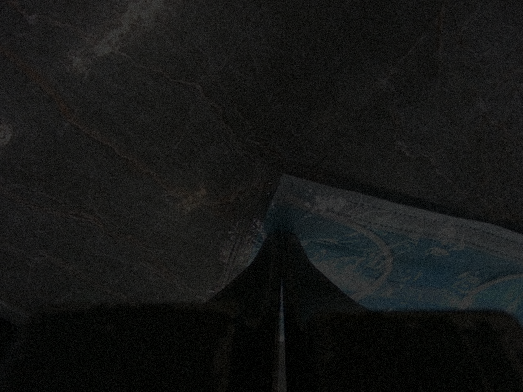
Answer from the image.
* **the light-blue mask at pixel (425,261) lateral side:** Right
